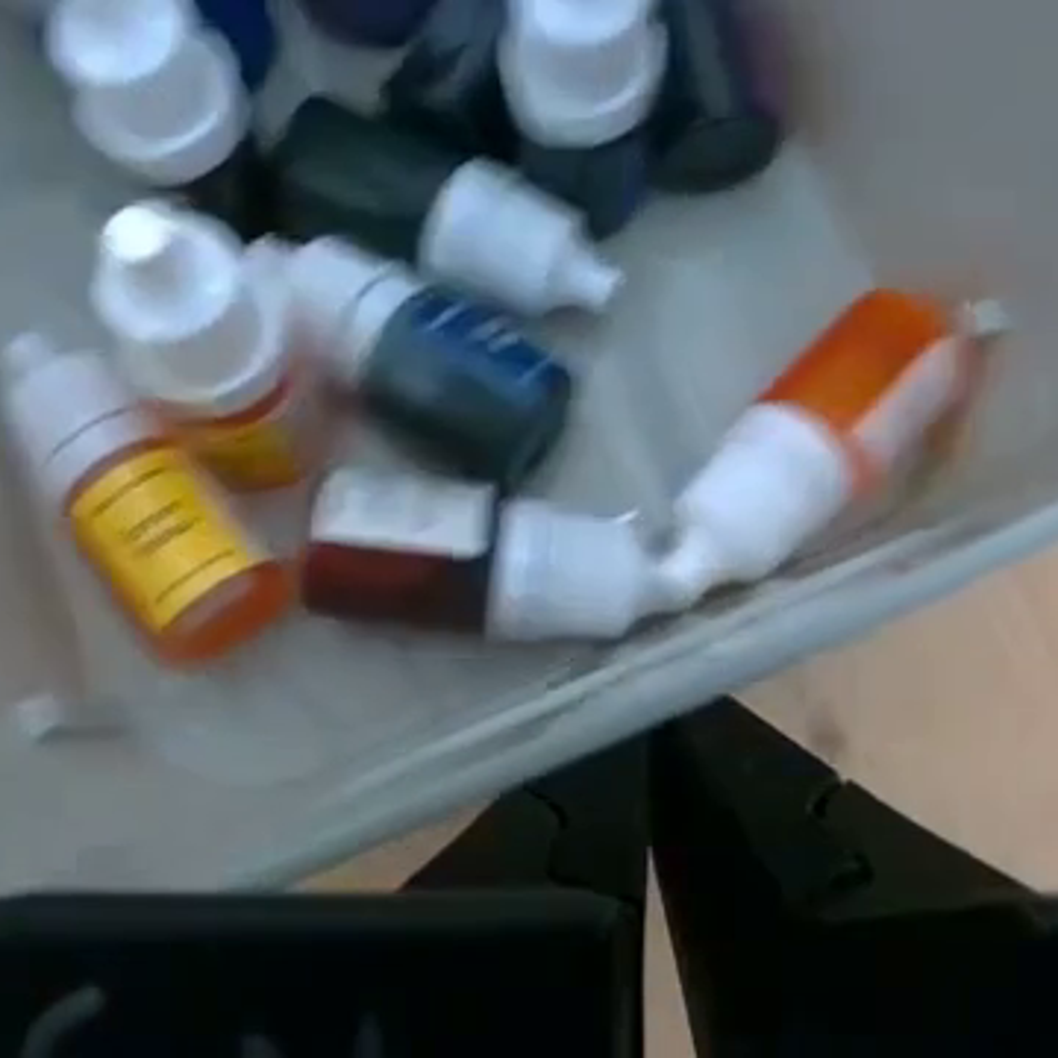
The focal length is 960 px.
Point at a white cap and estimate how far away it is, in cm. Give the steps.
Pixel: (504, 236)
Opposite edges: (436, 204), (615, 293)
Apparent size = sqrt((615 - 436)^2 + (293 - 204)^2) = 200 px
True size ≈ 2.7 cm
Depth = focal length * true size / apparent size = 960 * 2.7 / 200 = 13.0 cm
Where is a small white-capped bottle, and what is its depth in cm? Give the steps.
Pixel: (189, 295)
Opposite edges: (117, 360), (291, 330)
Apparent size = sqrt((291 - 117)^2 + (360 - 330)^2) = 177 px
True size ≈ 1.9 cm
Depth = focal length * true size / apparent size = 960 * 1.9 / 177 = 10.3 cm
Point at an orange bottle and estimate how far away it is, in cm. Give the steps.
Pixel: (818, 445)
Opposite edges: (769, 388), (875, 494)
Apparent size = sqrt((875 - 769)^2 + (494 - 388)^2) = 150 px
True size ≈ 1.9 cm
Depth = focal length * true size / apparent size = 960 * 1.9 / 150 = 12.2 cm
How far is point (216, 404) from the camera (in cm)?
10.9
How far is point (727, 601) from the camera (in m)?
0.118
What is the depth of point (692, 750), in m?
0.083
